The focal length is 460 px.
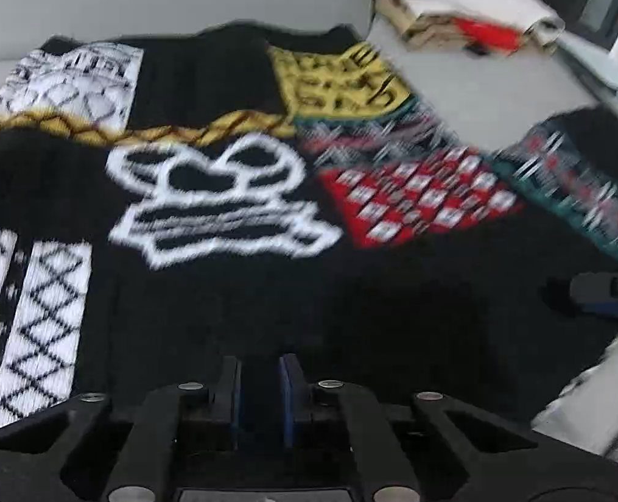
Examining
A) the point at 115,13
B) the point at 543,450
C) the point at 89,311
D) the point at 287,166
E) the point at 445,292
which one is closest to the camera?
the point at 543,450

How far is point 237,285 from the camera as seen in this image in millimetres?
258

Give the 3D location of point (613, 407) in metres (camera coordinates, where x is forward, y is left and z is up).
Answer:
(0.257, -0.221, -0.109)

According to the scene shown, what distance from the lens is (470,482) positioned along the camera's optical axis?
0.205 feet

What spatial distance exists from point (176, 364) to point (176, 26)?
0.477 m

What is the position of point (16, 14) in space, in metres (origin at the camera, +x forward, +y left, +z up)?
(0.445, 0.377, 0.317)

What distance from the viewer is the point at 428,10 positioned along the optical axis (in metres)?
0.493

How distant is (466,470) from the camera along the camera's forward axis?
0.066 metres

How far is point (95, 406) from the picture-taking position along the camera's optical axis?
83mm

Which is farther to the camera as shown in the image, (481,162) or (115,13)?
(115,13)

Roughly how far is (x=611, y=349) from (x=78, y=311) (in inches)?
13.92

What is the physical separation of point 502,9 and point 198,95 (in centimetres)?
41.4

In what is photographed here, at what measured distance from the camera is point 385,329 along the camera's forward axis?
0.819ft

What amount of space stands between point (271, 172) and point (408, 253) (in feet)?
0.422

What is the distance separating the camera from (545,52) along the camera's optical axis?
1.749 ft

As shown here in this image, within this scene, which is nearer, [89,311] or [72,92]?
[89,311]

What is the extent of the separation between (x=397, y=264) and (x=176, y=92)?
0.922 ft

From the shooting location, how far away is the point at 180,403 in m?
0.092

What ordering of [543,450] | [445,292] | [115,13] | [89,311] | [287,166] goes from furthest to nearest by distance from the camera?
[115,13], [287,166], [445,292], [89,311], [543,450]

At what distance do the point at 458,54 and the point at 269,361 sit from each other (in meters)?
0.475

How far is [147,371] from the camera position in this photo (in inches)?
8.07

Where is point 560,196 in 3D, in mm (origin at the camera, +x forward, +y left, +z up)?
(339, -213, 46)
